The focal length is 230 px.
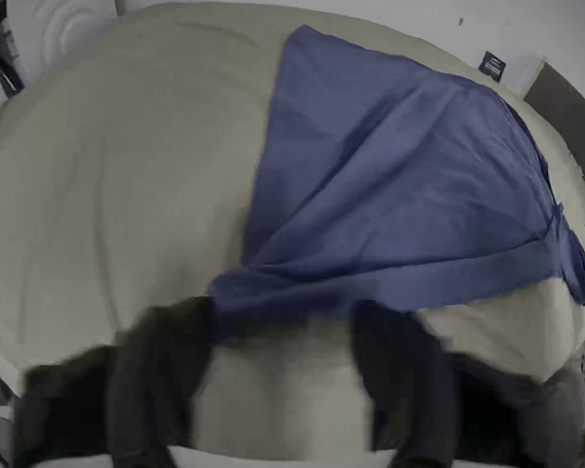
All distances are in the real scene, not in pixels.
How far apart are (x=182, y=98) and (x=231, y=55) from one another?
0.133 metres

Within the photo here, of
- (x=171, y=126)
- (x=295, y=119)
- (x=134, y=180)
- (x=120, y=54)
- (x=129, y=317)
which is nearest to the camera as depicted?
(x=129, y=317)

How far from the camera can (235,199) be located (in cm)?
15.7

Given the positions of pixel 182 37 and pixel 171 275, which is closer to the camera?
pixel 171 275

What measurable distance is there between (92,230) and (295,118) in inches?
8.23

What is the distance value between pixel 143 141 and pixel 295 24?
494 mm

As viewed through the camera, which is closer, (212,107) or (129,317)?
(129,317)

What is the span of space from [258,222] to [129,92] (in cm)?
24.1

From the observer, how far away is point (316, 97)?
0.230m

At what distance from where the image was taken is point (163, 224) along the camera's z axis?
0.141m

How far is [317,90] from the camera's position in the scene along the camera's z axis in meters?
0.238

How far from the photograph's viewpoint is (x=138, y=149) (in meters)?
0.162

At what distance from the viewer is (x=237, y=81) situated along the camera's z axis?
0.222m

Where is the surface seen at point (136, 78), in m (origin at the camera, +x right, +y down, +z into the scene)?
(-0.213, -0.204, 0.210)

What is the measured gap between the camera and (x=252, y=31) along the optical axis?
1.066 feet

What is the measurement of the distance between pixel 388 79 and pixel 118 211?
0.387 m

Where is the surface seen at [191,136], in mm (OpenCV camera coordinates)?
(-89, -83, 175)

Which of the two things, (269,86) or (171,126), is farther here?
(269,86)

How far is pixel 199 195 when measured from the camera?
154mm

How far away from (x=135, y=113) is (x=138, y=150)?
0.063m

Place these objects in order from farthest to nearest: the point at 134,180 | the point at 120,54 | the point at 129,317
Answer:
the point at 120,54, the point at 134,180, the point at 129,317

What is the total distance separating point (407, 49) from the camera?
0.454 m

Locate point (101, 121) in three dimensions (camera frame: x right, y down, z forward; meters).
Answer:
(-0.213, -0.117, 0.172)
